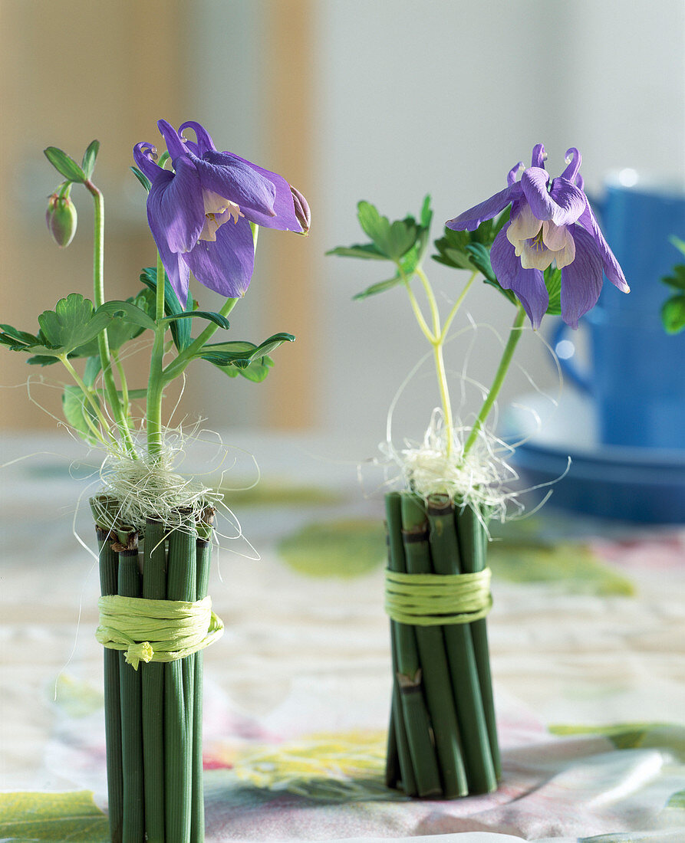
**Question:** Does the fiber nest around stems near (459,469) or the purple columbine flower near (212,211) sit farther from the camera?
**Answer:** The fiber nest around stems.

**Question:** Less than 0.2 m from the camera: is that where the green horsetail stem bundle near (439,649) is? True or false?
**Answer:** False.

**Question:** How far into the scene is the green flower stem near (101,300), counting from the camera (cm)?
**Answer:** 37.4 cm.

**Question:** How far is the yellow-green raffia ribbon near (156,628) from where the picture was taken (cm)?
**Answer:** 36.1 cm.

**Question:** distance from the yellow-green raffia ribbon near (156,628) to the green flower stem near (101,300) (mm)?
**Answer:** 97 mm.

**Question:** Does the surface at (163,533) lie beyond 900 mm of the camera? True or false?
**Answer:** False.

